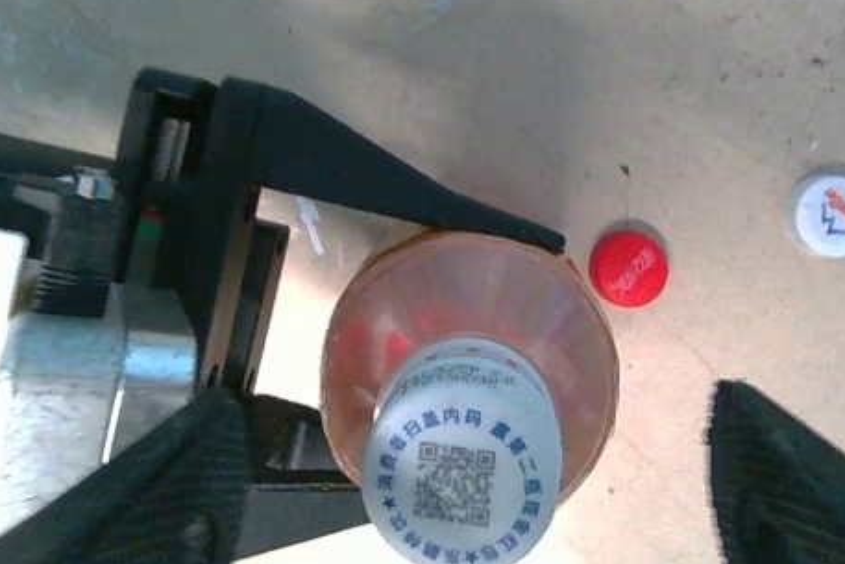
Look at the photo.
Suppose someone mistakenly exchanged the positions of the pale bluish-white cap located at [463, 487] and the red cap located at [629, 267]. Would the pale bluish-white cap located at [463, 487] end up on the left or right of the red cap located at [629, 267] from this camera's view? Answer: Right
Suppose this photo were printed on window glass so it reads correctly from indoors. Seen from indoors, is the red cap located at [629, 267] to the right or left of the pale bluish-white cap located at [463, 487]? Answer: Right
Compared with the pale bluish-white cap located at [463, 487], does the white cap located at [832, 213] need the focus ring turned more toward infinity? Answer: Yes
